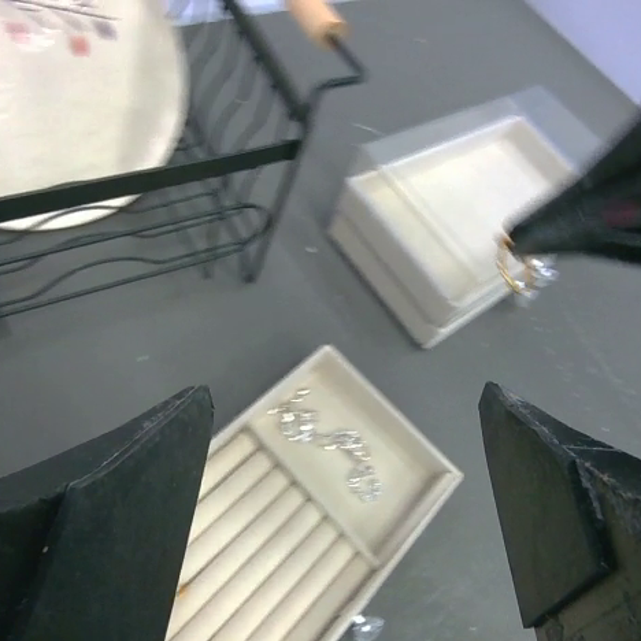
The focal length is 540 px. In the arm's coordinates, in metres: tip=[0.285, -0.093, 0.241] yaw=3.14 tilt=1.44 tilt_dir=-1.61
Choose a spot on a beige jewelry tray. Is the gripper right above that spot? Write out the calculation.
Beige jewelry tray: pixel (288, 558)
Where the gripper would land: (258, 542)
Offset right in the picture: about 0.019 m
Offset up in the picture: about -0.007 m
Picture right, in the arm's axes = (cos(yaw), sin(yaw)) = (cos(3.14), sin(3.14)) = (-1.000, 0.002)
Picture up, in the arm's axes = (-sin(yaw), cos(yaw)) = (-0.002, -1.000)
Move = offset right * picture right + offset up * picture up = 0.019 * (-1.000, 0.002) + (-0.007) * (-0.002, -1.000) = (-0.019, 0.007) m
Goal = tip + move = (0.285, -0.093) + (-0.019, 0.007) = (0.266, -0.086) m
Distance to move = sqrt((-0.019)^2 + 0.007^2) = 0.02025 m
Lined up (within 0.02 m)? 0.02025 >= 0.02, so no
